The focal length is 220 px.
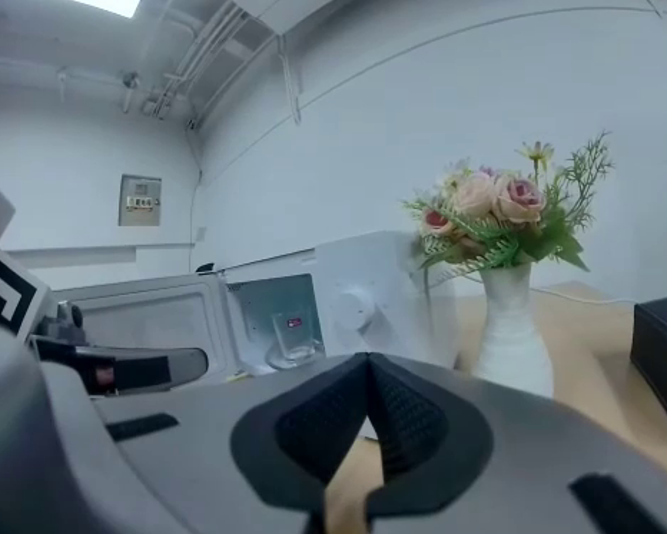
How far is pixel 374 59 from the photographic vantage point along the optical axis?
1002 millimetres

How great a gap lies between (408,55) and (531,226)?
4.655 ft

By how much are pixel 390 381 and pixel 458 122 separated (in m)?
1.145

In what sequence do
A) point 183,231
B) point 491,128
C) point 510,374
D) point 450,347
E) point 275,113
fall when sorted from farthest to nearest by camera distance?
point 183,231, point 275,113, point 491,128, point 450,347, point 510,374

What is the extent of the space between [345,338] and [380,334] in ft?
0.142

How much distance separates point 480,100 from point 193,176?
308.6 cm

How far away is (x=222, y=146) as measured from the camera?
2.155 metres

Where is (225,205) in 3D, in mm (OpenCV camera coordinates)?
(-1119, -608, 2099)

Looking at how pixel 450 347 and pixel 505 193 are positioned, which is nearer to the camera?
pixel 505 193

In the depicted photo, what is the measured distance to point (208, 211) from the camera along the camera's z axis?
7.785 feet

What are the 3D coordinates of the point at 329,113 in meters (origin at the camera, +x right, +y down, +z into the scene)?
(-0.052, -1.001, 1.234)

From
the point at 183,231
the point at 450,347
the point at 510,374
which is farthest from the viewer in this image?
the point at 183,231

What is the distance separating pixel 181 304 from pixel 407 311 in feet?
1.473

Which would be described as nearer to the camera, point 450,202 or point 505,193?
point 505,193

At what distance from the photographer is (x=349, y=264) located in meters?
0.214

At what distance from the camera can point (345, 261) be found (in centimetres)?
21.8

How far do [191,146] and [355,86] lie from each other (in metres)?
2.459

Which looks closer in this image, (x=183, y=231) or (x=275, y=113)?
(x=275, y=113)

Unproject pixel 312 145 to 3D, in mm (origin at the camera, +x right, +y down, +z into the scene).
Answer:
(-159, -811, 1334)

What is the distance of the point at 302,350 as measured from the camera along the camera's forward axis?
0.437 meters

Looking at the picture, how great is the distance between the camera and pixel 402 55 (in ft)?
2.910

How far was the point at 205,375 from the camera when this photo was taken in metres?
0.427

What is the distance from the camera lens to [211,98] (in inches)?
80.37
